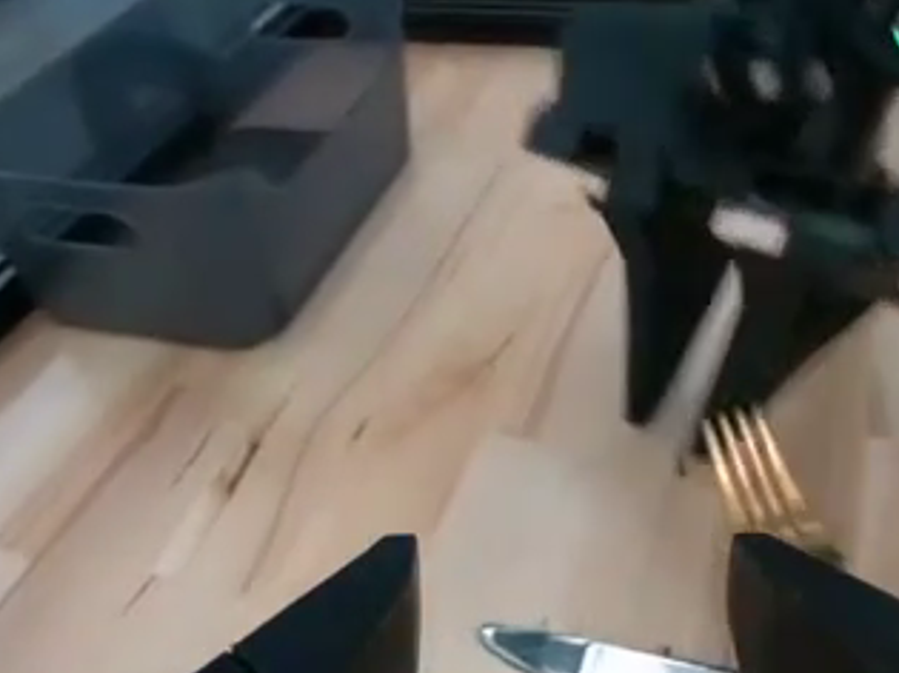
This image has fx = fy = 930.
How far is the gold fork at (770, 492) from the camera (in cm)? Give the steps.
Real span ≈ 2.4 cm
Edges: (729, 516), (794, 479)
Apparent span = √((794 - 729)² + (516 - 479)²) = 75 px
Depth = focal length × real span / apparent span = 930 × 2.4 / 75 = 29.8 cm
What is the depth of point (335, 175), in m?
0.397
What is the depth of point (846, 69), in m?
0.253
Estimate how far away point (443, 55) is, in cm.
56.1
